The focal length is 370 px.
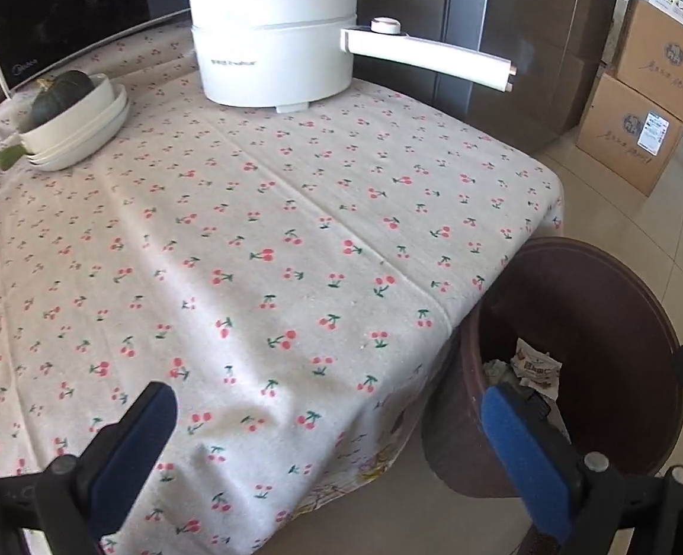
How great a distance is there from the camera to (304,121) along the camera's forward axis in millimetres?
411

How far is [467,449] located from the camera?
318mm

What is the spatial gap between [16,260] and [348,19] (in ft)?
1.56

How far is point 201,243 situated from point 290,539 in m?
0.40

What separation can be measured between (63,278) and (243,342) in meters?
0.20

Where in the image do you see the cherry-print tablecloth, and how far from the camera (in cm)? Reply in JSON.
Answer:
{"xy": [255, 220], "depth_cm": 29.5}

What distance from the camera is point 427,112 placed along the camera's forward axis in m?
0.43

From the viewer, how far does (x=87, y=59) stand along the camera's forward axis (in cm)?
39.0

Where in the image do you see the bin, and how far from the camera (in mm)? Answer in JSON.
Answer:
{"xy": [609, 272], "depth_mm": 321}

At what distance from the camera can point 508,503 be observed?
1.382ft

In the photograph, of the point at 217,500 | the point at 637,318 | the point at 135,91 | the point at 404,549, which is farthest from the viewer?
the point at 135,91

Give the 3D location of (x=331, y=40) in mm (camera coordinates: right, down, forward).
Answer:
(-10, -286, 373)

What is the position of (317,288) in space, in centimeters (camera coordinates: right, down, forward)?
(-1.6, 0.7, 24.7)

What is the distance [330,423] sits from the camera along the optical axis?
19.4 centimetres

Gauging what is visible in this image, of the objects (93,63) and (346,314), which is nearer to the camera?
(346,314)

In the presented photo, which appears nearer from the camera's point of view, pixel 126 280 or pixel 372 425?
pixel 372 425

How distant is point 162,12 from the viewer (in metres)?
0.41

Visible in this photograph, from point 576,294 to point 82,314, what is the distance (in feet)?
1.64

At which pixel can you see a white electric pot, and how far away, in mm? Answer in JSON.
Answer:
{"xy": [279, 53], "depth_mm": 359}

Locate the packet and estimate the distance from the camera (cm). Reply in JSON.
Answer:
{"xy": [535, 367], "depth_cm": 42.9}

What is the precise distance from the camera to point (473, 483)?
374mm
